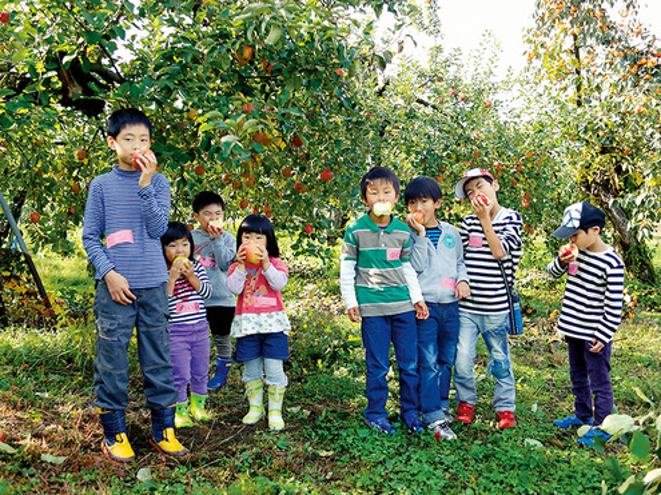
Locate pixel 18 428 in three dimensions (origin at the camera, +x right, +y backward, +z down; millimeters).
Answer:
(-1633, -2998, 948)

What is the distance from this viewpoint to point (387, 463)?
2.76m

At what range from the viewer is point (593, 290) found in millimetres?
3151

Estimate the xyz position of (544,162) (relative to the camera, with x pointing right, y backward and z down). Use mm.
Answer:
(2333, -6075, -934)

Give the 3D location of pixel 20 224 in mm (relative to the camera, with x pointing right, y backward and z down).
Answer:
(-3062, -5622, -226)

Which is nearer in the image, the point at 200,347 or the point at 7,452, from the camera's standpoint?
the point at 7,452

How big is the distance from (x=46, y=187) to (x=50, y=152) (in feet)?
1.53

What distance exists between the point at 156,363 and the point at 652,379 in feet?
11.9

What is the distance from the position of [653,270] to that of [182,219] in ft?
22.2

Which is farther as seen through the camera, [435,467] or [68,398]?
[68,398]

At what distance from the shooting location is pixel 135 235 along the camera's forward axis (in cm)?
278

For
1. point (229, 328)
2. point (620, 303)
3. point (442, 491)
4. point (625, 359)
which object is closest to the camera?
point (442, 491)

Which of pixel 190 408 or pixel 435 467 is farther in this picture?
pixel 190 408

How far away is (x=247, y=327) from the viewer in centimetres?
323

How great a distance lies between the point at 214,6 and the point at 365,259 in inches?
64.8

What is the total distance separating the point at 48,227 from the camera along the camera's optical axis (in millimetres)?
4335

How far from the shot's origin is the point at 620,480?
7.79 ft

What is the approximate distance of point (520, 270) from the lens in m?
8.76

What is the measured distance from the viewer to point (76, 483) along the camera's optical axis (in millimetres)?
2518

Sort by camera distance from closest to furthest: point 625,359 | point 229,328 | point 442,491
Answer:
point 442,491 → point 229,328 → point 625,359

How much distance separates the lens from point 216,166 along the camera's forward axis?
165 inches

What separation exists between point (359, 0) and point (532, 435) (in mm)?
2817

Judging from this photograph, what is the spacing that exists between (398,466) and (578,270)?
5.00ft
